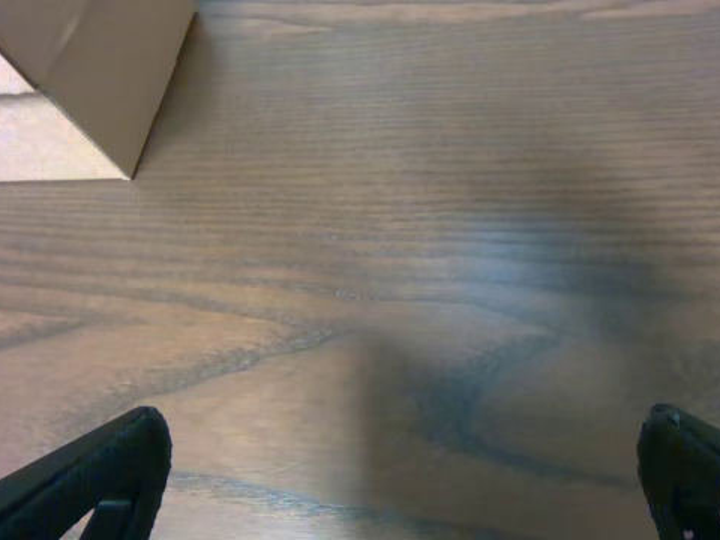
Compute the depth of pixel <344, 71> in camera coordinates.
260 millimetres

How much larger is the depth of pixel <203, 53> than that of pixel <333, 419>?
106 millimetres

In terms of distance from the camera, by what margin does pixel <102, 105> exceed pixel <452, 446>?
63 millimetres

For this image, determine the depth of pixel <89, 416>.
199 millimetres

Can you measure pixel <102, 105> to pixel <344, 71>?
117 millimetres

